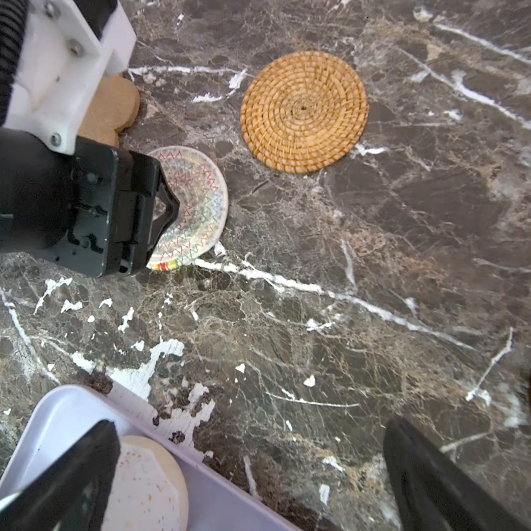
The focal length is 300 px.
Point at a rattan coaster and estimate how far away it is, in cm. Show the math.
Position in the image: (305, 107)
Edge pixels: (243, 132), (365, 91)
Size in pixels = √((365 - 243)² + (132 - 91)²) = 129 px
Real size ≈ 10.5 cm
Depth = focal length × real size / size in pixels = 300 × 10.5 / 129 = 24.4 cm
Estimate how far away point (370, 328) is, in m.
0.22
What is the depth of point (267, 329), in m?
0.23
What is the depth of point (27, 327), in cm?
26.9
